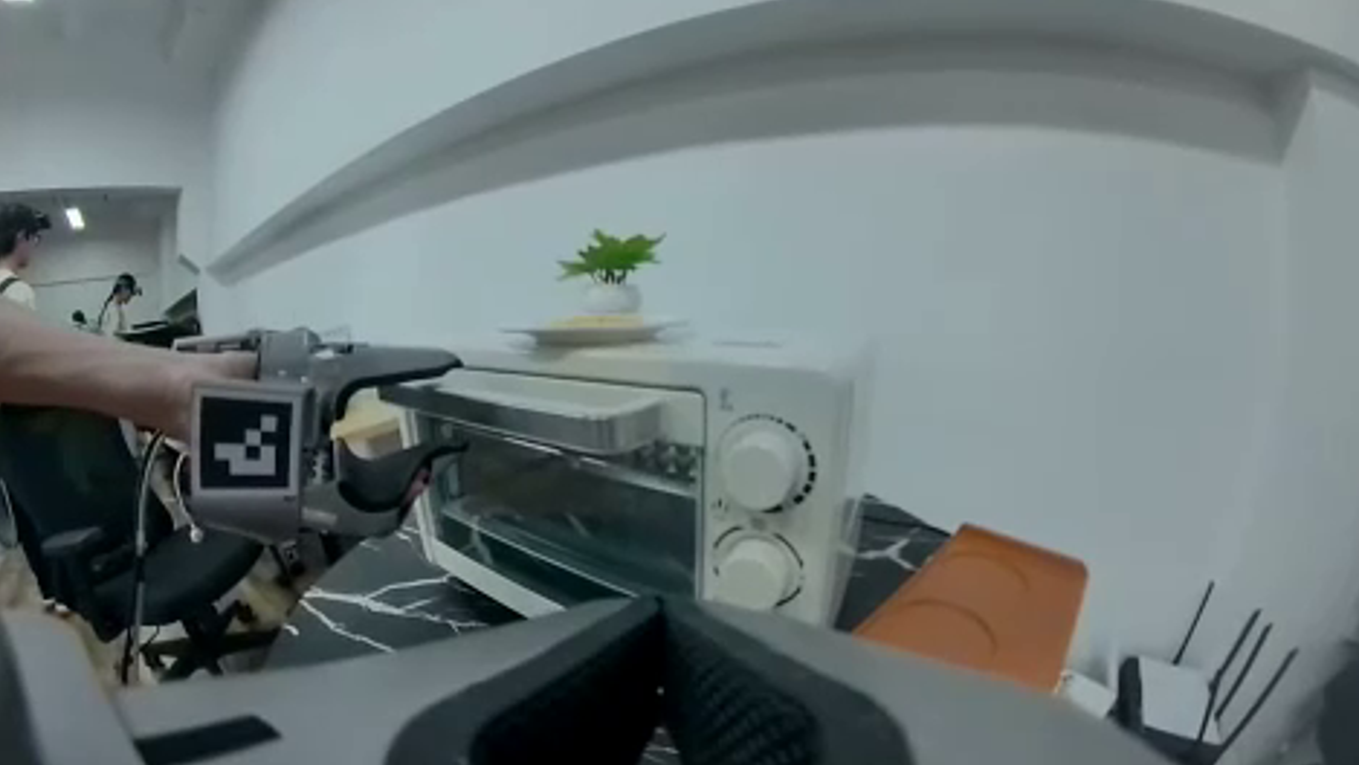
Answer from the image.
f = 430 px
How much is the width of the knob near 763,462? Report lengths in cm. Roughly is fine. I'd put it at 5 cm.
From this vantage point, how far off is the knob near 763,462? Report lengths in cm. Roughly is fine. About 21 cm from the camera.
